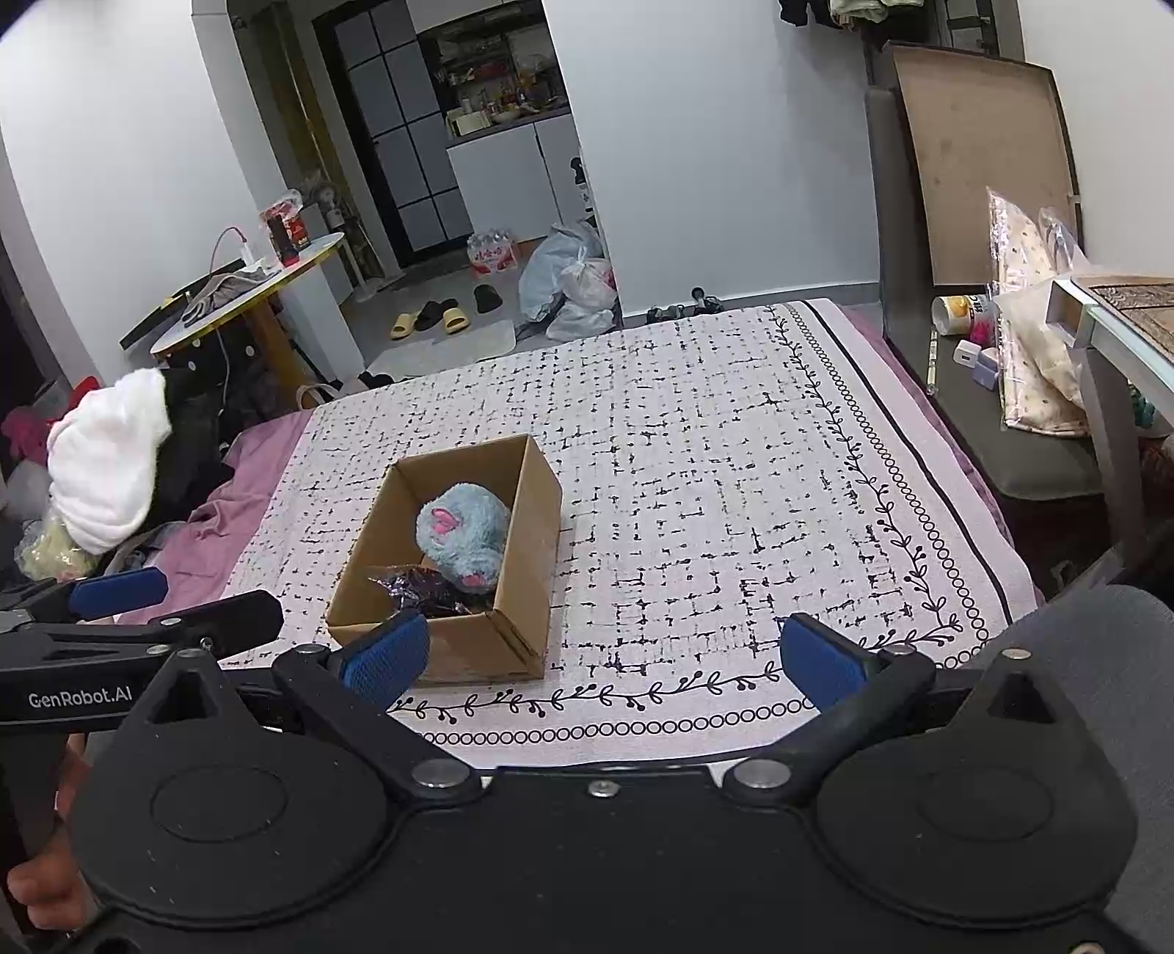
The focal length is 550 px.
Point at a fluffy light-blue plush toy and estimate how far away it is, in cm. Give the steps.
Location: (462, 528)
Edge pixels: (452, 582), (469, 483)
Size in pixels = sqrt((469 - 452)^2 + (582 - 483)^2) = 100 px
Real size ≈ 8.7 cm
Depth = focal length * real size / size in pixels = 550 * 8.7 / 100 = 47.9 cm
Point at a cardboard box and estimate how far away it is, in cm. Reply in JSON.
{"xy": [499, 643], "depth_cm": 36.9}
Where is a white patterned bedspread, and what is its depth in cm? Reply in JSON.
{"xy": [748, 468], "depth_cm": 56.3}
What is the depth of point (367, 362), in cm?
225.8
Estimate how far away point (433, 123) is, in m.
2.746
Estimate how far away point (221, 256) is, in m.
1.155
